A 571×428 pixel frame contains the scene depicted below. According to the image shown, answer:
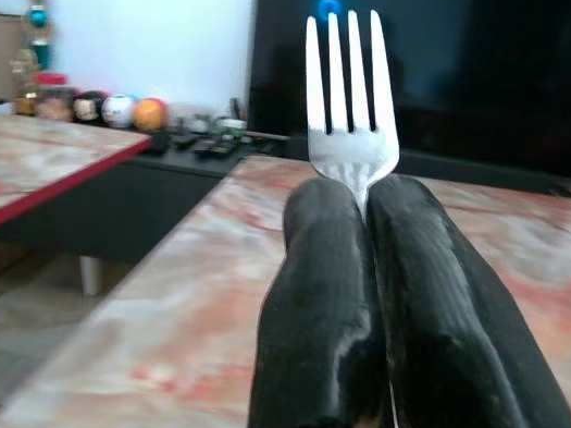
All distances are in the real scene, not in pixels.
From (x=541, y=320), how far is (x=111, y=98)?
1.334 m

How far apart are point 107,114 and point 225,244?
3.577 ft

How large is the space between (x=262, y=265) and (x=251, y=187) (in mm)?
221

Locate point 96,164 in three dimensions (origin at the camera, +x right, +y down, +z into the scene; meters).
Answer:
(-0.277, -0.072, 0.647)

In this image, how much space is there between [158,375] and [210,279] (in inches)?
4.66

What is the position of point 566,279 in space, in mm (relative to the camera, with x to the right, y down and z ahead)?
(304, 71, 464)

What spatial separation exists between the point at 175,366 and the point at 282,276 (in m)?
0.245

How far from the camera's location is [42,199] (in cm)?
52.5

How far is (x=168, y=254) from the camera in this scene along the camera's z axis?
0.418 meters

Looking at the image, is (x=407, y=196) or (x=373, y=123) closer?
(x=407, y=196)

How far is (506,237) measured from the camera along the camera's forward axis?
55.7 centimetres

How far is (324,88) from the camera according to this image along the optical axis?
0.426ft

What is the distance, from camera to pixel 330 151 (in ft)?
0.358

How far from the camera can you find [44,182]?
1.773 ft

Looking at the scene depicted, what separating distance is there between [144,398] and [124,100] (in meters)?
1.271

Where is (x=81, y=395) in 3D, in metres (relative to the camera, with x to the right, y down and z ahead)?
(-0.117, 0.104, 0.255)

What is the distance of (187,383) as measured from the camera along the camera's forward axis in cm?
27.4

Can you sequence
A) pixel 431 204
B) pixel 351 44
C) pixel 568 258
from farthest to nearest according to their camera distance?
1. pixel 568 258
2. pixel 351 44
3. pixel 431 204

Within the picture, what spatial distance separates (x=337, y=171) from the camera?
0.106 meters

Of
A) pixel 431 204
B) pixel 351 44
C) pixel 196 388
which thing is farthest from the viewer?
pixel 196 388

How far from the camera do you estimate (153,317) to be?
1.080 feet

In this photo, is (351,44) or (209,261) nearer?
(351,44)
